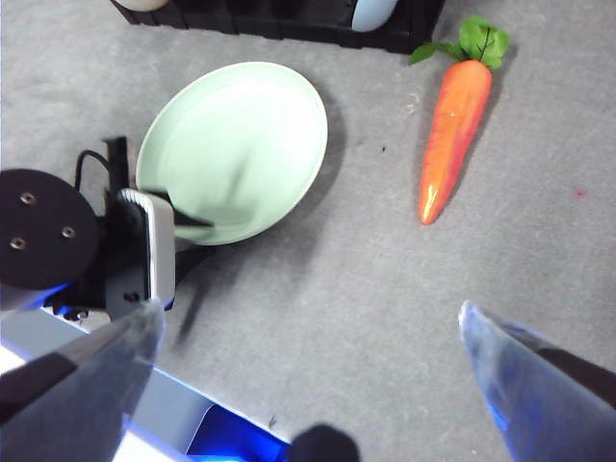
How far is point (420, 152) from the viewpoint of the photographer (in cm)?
38.1

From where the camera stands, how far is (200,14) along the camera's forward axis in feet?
1.647

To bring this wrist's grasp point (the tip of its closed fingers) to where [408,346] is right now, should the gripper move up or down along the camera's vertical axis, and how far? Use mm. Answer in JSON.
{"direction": "down", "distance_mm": 62}

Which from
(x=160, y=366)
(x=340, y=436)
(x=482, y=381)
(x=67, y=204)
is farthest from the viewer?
(x=160, y=366)

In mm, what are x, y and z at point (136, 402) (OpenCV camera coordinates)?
(-47, 45, 114)

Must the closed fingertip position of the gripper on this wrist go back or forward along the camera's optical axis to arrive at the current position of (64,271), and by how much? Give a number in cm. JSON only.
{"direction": "forward", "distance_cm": 8.8}

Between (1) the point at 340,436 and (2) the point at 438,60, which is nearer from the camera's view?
(1) the point at 340,436

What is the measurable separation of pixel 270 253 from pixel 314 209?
0.183ft

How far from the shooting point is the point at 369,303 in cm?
34.6

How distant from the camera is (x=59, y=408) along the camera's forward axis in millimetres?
84

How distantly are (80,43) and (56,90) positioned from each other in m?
0.076

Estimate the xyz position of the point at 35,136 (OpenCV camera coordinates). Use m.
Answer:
(-0.347, -0.116, 0.539)

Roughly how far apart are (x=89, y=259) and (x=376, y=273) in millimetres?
210

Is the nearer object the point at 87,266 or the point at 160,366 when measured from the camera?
the point at 87,266

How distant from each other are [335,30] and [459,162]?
193 mm

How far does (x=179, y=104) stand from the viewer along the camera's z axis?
462 mm

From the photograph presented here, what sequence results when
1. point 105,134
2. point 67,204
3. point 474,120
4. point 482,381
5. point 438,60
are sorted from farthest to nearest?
point 105,134, point 438,60, point 474,120, point 67,204, point 482,381

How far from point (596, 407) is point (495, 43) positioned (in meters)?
0.356

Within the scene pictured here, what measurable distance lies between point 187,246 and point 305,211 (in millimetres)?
114

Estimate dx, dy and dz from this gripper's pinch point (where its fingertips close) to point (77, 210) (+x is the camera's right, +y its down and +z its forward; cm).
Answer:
(-12.7, -3.6, 9.8)

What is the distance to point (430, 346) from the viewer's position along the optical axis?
32.2 cm

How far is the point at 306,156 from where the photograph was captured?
0.408 metres

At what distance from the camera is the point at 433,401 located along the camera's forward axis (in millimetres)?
309

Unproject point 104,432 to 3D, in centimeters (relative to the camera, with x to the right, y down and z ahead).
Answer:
(-4.8, 4.6, 9.9)

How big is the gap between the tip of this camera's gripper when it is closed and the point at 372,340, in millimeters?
215

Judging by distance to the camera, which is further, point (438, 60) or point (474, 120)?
point (438, 60)

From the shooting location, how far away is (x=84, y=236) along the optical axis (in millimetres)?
233
